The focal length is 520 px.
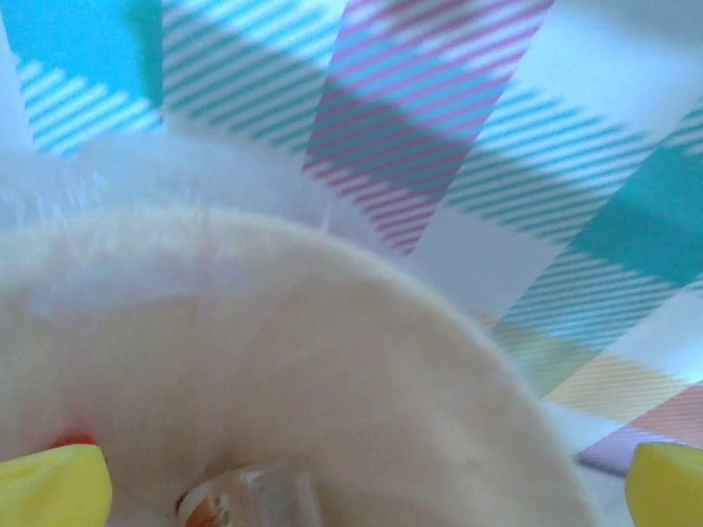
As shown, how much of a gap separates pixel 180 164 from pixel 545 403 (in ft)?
1.31

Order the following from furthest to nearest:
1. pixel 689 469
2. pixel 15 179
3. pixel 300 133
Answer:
1. pixel 300 133
2. pixel 15 179
3. pixel 689 469

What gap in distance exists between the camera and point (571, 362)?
1.371ft

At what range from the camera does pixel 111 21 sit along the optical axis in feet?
0.89

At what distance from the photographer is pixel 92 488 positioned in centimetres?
8.8

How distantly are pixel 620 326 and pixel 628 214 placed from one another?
0.363 ft

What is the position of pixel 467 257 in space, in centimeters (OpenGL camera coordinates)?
(7.9, 0.4, -35.2)

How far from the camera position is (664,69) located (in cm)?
23.8

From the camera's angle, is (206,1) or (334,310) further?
(206,1)

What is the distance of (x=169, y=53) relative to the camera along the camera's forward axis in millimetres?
280

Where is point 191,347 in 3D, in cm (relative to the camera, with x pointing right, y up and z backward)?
(-8.0, -4.2, -25.9)

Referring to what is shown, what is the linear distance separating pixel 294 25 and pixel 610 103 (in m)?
0.16

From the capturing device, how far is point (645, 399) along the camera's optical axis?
17.20 inches

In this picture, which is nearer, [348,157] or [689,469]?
[689,469]

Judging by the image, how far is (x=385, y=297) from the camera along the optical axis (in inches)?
8.26

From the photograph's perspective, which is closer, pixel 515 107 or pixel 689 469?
pixel 689 469

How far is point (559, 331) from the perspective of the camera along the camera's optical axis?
15.44 inches

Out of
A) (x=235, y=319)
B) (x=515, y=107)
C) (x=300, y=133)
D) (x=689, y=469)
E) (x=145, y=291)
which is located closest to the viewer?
(x=689, y=469)

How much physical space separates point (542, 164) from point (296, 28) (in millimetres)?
150

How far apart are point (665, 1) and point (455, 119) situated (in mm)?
104

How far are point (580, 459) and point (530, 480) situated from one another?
15.87 inches

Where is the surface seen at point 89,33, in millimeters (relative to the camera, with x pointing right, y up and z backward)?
(-140, 123, -279)

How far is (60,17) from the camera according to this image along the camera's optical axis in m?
0.28
